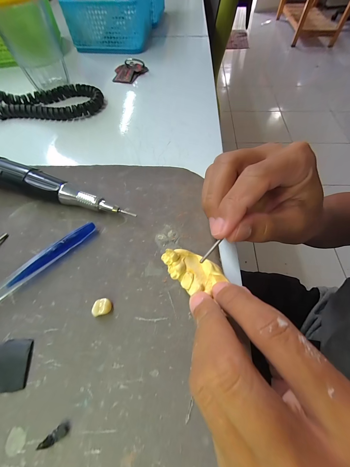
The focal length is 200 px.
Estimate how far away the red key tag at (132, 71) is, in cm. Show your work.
Edge pixels: (113, 82), (142, 61)
Real span ≈ 5.7 cm
Span in the image = √((142 - 113)² + (82 - 61)²) = 36 px
Depth = focal length × real span / span in the image = 200 × 5.7 / 36 = 31.7 cm
